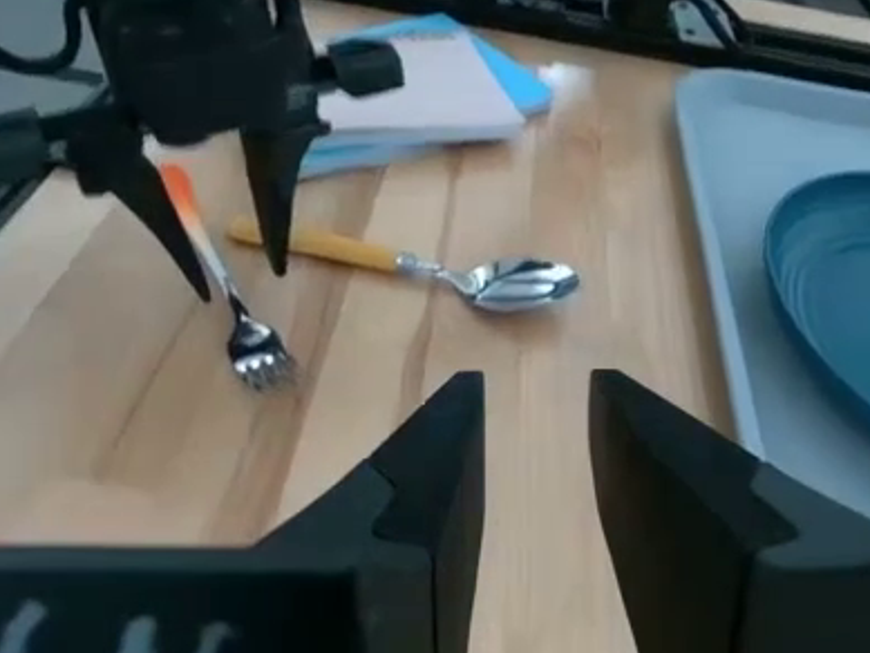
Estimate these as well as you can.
Sideways, where's the fork compared to the fingertips in inches? Return JSON. Count right as positive. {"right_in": -3.9}
Hey, is the shiny silver spoon bowl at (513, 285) within 20 in of your fingertips right now? Return JSON. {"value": true}
Does the TCP fall short of the fork after 4 in along its heading? Return JSON. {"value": true}
